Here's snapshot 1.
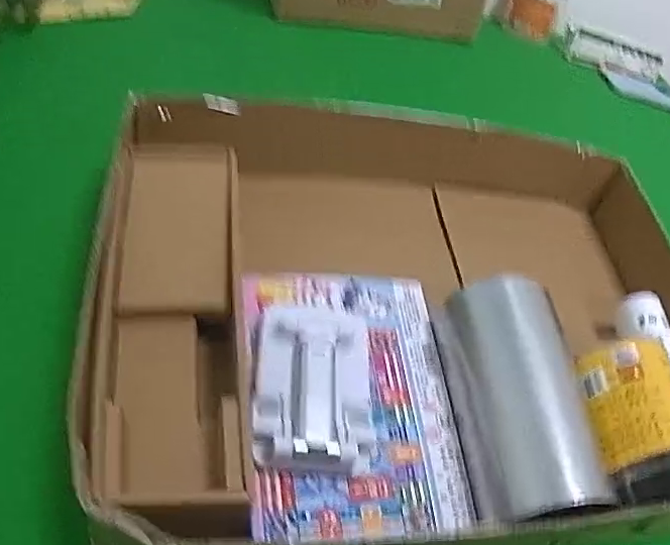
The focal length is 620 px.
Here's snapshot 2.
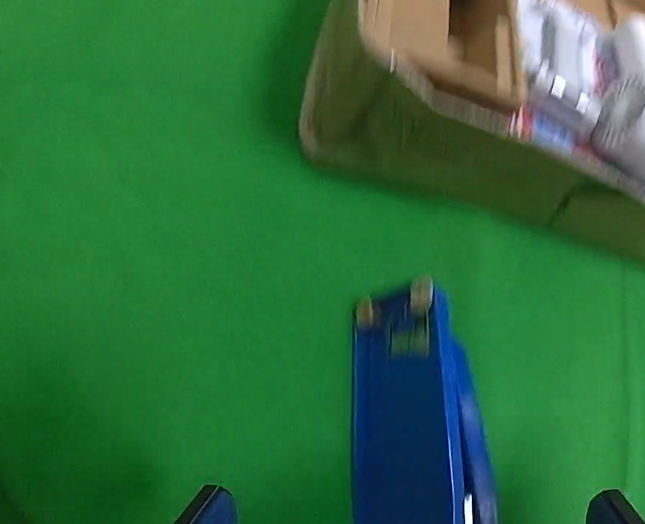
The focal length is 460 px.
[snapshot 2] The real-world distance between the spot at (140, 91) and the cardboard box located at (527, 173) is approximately 20.5 centimeters.
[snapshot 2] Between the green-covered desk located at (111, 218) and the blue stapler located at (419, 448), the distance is 17.6 centimeters.
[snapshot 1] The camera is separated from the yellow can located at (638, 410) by 33.2 centimeters.
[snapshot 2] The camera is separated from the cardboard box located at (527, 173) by 19.0 centimeters.
